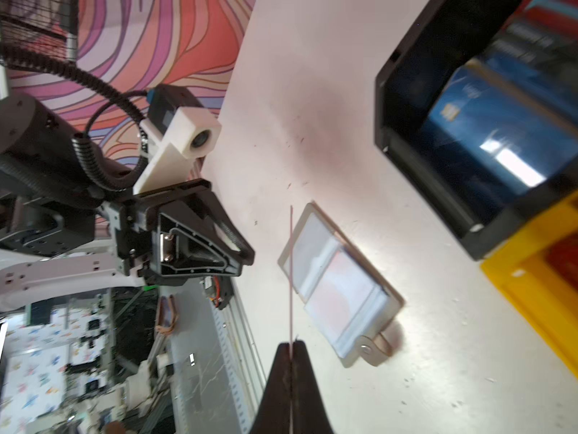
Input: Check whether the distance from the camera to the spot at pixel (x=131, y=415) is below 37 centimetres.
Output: no
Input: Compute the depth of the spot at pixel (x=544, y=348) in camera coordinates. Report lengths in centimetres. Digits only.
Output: 15
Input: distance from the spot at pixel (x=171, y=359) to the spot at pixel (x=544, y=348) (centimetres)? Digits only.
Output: 92
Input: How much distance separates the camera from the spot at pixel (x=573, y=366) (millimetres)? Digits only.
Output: 122
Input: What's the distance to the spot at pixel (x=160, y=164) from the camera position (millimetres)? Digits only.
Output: 200
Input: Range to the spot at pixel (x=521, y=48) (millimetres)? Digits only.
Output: 151
